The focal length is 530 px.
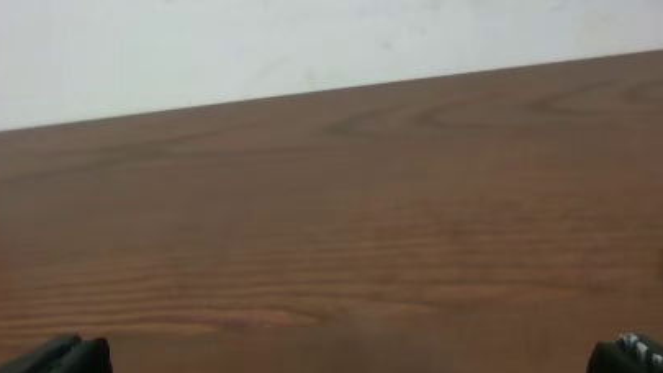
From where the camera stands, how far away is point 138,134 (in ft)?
1.93

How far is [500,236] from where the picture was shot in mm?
360

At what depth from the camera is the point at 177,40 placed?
23.19 inches

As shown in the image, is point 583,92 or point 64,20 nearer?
point 583,92

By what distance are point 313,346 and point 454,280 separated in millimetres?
97

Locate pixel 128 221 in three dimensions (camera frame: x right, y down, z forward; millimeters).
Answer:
(-167, 29, 447)

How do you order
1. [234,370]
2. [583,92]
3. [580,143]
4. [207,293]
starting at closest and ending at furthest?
[234,370] → [207,293] → [580,143] → [583,92]

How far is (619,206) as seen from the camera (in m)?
0.37

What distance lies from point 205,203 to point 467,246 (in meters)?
0.22

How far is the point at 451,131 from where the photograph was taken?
48.9 cm

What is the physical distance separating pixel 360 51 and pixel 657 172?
0.32m

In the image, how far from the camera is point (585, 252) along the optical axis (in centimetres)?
33.5

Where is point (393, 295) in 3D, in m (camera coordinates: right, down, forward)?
(0.039, 0.067, 0.331)

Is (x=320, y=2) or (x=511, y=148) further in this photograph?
(x=320, y=2)

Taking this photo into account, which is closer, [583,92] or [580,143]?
[580,143]

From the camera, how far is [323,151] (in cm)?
49.5

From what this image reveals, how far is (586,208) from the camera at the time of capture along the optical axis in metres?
0.37

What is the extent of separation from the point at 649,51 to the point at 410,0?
10.82 inches

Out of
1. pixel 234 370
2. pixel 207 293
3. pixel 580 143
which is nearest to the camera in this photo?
pixel 234 370

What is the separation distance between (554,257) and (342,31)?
13.69 inches

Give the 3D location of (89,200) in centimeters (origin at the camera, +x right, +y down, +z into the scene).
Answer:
(-21.7, 1.2, 48.5)

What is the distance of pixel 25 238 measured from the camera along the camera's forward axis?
44.9 cm

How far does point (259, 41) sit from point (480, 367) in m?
0.43
